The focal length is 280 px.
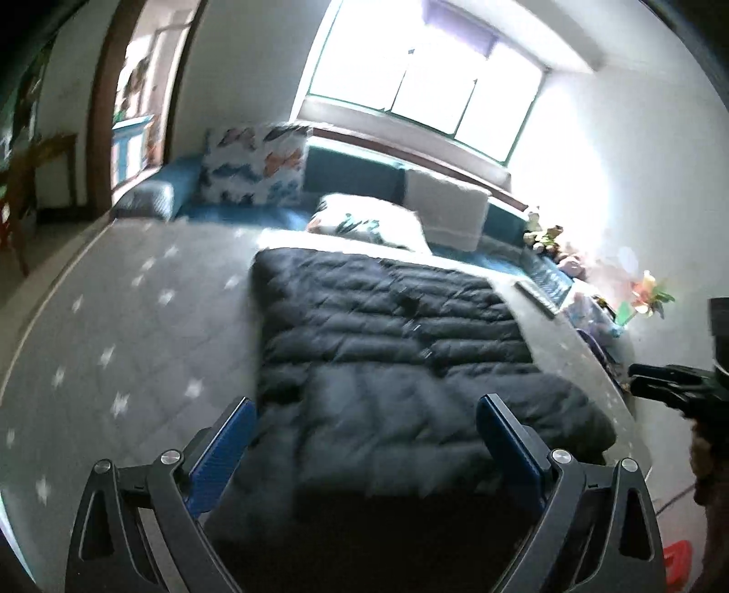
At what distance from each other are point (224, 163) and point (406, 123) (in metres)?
1.836

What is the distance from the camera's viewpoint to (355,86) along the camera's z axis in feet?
6.578

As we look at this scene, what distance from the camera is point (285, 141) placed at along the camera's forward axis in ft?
4.942

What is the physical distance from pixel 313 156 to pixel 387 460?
2.011 meters

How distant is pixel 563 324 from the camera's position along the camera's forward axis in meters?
0.727

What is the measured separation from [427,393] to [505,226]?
2661mm

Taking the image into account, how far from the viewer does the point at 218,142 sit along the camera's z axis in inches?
55.10

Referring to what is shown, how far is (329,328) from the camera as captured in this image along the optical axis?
356 millimetres

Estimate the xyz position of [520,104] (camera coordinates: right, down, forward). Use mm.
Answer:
(1845, -2489, 2234)

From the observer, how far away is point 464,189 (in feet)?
6.578

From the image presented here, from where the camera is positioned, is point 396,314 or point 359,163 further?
point 359,163

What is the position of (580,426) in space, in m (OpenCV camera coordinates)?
(0.259, 0.135, 0.241)

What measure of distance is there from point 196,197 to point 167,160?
63.3 centimetres

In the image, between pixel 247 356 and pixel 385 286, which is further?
pixel 385 286

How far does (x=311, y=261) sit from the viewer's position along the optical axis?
46.8 centimetres

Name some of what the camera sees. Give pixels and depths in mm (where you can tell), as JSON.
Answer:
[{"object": "wide window", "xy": [428, 87]}, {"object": "grey star-quilted mattress", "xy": [128, 319], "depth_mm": 292}, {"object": "black puffer jacket", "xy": [387, 347], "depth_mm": 367}]

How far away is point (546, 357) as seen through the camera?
539 millimetres

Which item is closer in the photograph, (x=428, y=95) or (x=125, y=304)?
(x=125, y=304)
